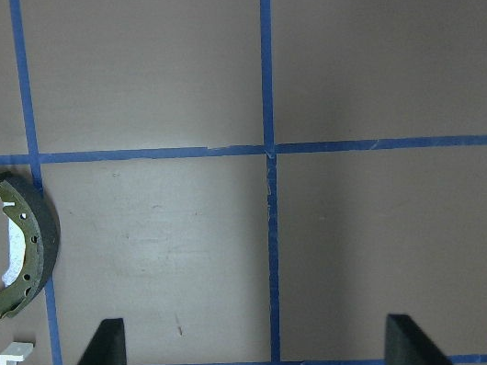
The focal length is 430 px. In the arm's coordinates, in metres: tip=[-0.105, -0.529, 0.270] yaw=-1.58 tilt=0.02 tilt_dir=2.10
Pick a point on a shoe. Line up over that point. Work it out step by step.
Shoe: pixel (28, 245)
Spot straight below the gripper: (238, 195)
Error right in the image: about -0.211 m
Error up in the image: about -0.043 m
Image right, in the arm's axes = (cos(yaw), sin(yaw)) = (cos(-1.58), sin(-1.58)) = (-0.009, -1.000)
Image up, in the arm's axes = (-sin(yaw), cos(yaw)) = (1.000, -0.009)
Move = error right * image right + error up * image up = -0.211 * (-0.009, -1.000) + (-0.043) * (1.000, -0.009) = (-0.041, 0.211) m
New position = tip + move = (-0.105, -0.529) + (-0.041, 0.211) = (-0.146, -0.318) m
Length of the move = sqrt((-0.041)^2 + 0.211^2) = 0.215 m
Already lined up (within 0.02 m)? 0.215 >= 0.02, so no
